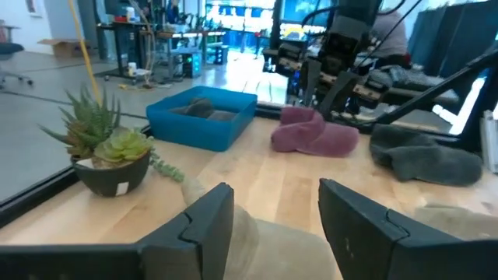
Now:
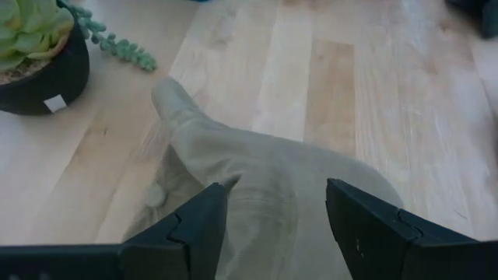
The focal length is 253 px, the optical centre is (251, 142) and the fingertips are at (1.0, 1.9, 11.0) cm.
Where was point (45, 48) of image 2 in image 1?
[134, 155]
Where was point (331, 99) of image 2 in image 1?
[295, 205]
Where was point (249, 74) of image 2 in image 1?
[242, 188]
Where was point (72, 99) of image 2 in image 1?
[130, 190]
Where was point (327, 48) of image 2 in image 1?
[294, 179]
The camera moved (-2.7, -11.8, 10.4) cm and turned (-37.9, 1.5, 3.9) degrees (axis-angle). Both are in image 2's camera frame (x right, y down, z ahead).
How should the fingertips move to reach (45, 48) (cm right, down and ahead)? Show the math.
In image 1: (134, 155)
Lens distortion: small
Corrected for the turn = (134, 155) rotated by (37.9, -1.5, -3.9) degrees = (95, -25)
Parallax in y = -25 - 48 = -73 px
Pixels from centre = -25 - 142 = -167 px
Depth = (focal length * move down - pixels from centre * move ahead) / parallax = (253 * (-11.8) - (-167) * 10.4) / (-73) = (-2985.4 - (-1736.8)) / (-73) = -1248.6 / (-73) = 17.1 cm
Right of the camera ≈ -14.1 cm
Down from the camera ≈ -6.4 cm
From the fingertips = (right, down, depth) - fingertips = (-14.1, -6.4, 17.1) - (1.0, 1.9, 11.0) = (-15.1, -8.3, 6.1) cm
Would the fingertips close on that exact spot? no
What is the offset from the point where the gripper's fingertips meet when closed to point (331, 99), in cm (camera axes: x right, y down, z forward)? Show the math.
In image 1: (295, 205)
Lens distortion: small
Corrected for the turn = (295, 205) rotated by (37.9, -1.5, -3.9) degrees = (289, 27)
Parallax in y = 27 - 99 = -72 px
Pixels from centre = 27 - 142 = -115 px
Depth = (focal length * move down - pixels from centre * move ahead) / parallax = (253 * (-11.8) - (-115) * 10.4) / (-72) = (-2985.4 - (-1196)) / (-72) = -1789.4 / (-72) = 24.9 cm
Right of the camera = (x - centre x) * depth / focal length = (331 - 251) * 24.9 / 253 = 7.9 cm
Down from the camera = (y - centre y) * depth / focal length = (99 - 142) * 24.9 / 253 = -4.2 cm
From the fingertips = (right, down, depth) - fingertips = (7.9, -4.2, 24.9) - (1.0, 1.9, 11.0) = (6.9, -6.1, 13.9) cm
Would the fingertips close on that exact spot? no
